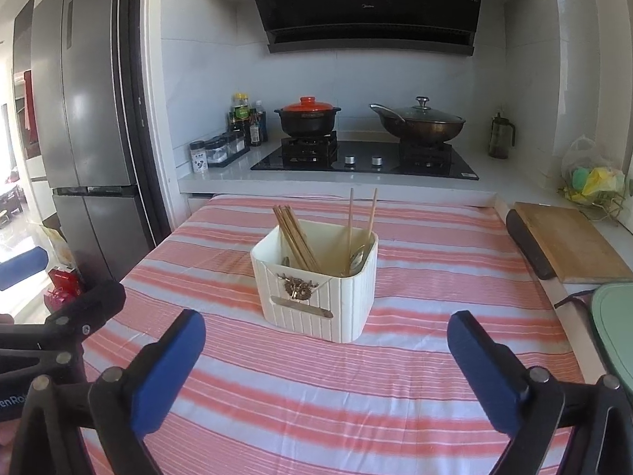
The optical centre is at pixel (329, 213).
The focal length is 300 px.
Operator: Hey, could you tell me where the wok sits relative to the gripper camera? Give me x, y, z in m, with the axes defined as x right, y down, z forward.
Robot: (0.306, -0.311, 0.886)
